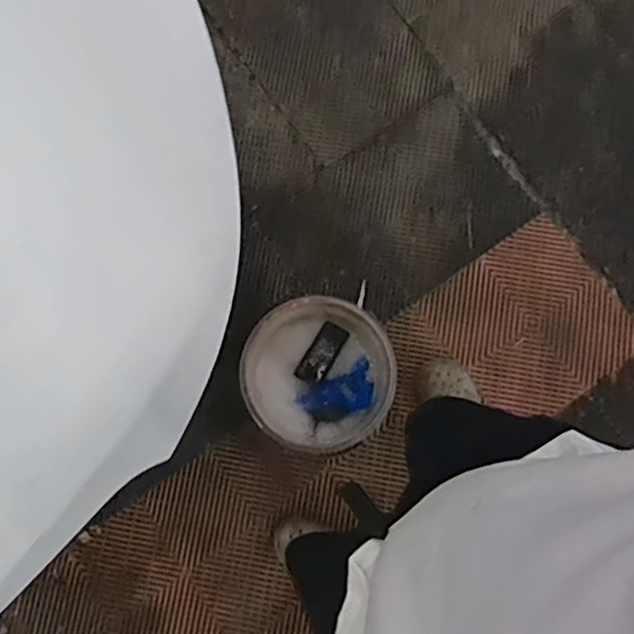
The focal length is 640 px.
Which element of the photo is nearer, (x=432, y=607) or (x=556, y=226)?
(x=432, y=607)

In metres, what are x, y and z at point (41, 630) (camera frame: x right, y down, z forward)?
(-0.617, 0.704, 1.404)

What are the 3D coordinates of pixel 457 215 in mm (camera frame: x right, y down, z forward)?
(347, -253, 1620)

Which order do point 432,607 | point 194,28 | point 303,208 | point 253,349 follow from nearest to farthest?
point 432,607 → point 194,28 → point 253,349 → point 303,208

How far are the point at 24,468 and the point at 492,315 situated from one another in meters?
1.149

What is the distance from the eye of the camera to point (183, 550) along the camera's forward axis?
143.8 centimetres

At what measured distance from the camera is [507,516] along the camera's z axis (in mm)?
428

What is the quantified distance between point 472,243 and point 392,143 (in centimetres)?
32.1

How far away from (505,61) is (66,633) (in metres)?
1.733

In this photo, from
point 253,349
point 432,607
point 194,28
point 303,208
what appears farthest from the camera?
point 303,208

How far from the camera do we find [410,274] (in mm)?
1612

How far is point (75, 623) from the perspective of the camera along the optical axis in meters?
1.396

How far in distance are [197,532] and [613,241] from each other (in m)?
1.224

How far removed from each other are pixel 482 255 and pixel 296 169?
50.6 centimetres

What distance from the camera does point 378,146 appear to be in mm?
1628

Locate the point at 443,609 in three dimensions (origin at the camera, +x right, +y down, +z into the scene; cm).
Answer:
(7.5, 17.4, 38.8)

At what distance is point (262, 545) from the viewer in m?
1.441

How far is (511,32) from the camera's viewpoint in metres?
1.697

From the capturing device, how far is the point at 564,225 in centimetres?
162.3

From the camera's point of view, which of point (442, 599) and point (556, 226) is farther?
point (556, 226)

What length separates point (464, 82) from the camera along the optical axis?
1655 mm

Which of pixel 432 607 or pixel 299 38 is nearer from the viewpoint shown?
pixel 432 607

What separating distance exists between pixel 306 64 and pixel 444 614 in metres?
1.537
